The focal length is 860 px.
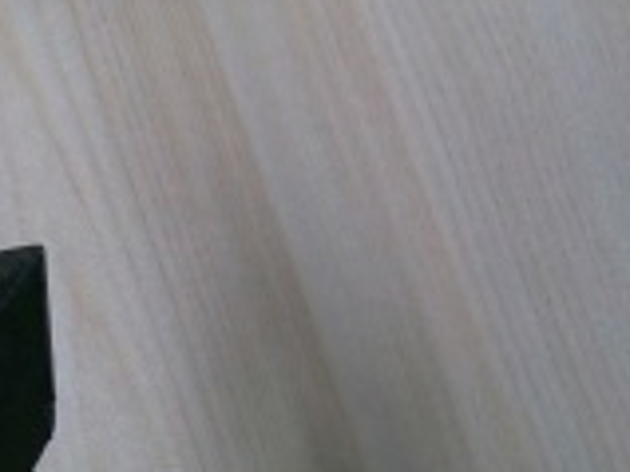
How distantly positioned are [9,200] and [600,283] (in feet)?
0.363

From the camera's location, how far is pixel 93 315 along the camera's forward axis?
157 mm

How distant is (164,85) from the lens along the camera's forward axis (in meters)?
0.162

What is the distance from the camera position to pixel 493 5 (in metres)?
0.166

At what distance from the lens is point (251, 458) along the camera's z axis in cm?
15.5

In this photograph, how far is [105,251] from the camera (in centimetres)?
15.8

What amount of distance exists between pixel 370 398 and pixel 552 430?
0.034 m

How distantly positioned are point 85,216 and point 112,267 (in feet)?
0.036

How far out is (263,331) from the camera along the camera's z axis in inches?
6.21

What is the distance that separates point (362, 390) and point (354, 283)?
0.019 m

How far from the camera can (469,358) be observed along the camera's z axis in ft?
0.520

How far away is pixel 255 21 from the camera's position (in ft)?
0.539

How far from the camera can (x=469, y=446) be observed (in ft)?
0.514

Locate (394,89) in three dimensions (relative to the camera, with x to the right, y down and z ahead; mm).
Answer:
(15, -28, 164)

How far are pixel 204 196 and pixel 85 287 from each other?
0.090 feet

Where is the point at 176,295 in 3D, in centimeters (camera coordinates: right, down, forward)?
(-2.6, 1.1, 15.8)

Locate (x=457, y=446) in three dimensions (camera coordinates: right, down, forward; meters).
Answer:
(0.026, 0.038, 0.157)

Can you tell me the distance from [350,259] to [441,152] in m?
0.027
